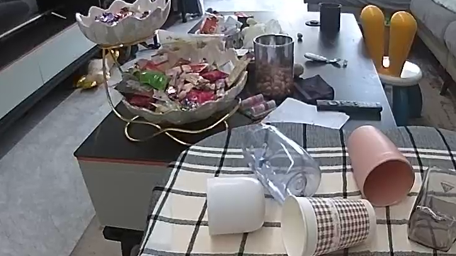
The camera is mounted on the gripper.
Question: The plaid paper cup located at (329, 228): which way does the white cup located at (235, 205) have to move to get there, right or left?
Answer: Right.

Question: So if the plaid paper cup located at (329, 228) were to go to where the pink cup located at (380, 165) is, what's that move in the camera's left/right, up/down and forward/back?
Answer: 93 mm right, then 63 mm up, then 87 mm forward.

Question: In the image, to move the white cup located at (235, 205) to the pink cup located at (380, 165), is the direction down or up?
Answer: Up.

